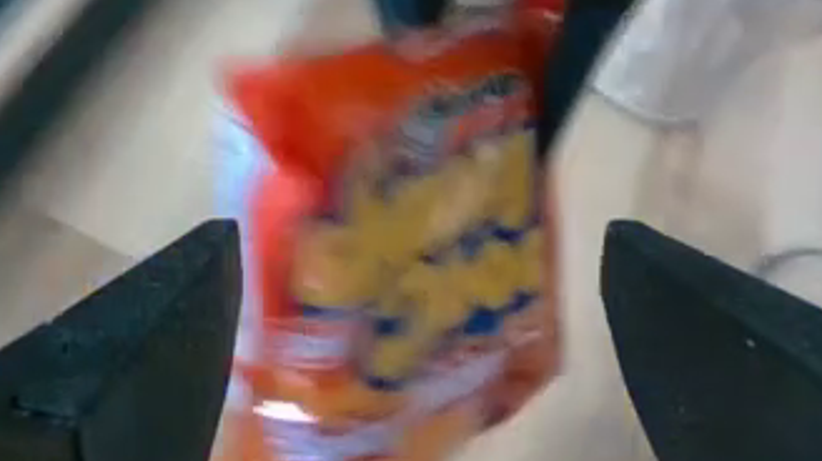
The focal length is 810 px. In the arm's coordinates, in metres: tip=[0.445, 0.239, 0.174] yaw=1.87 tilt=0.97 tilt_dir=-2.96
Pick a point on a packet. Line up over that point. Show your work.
Packet: pixel (407, 256)
Spot straight below the gripper: (345, 395)
Offset right in the picture: about 0.009 m
Offset up in the picture: about 0.023 m
Picture right, in the arm's axes = (cos(yaw), sin(yaw)) = (cos(1.87), sin(1.87)) = (-0.295, 0.956)
Picture up, in the arm's axes = (-sin(yaw), cos(yaw)) = (-0.956, -0.295)
Move = offset right * picture right + offset up * picture up = 0.009 * (-0.295, 0.956) + 0.023 * (-0.956, -0.295) = (-0.025, 0.002) m
Goal = tip + move = (0.445, 0.239) + (-0.025, 0.002) = (0.420, 0.241) m
Length of the move = sqrt((-0.025)^2 + 0.002^2) = 0.025 m
Already lined up (within 0.02 m)? 0.025 >= 0.02, so no
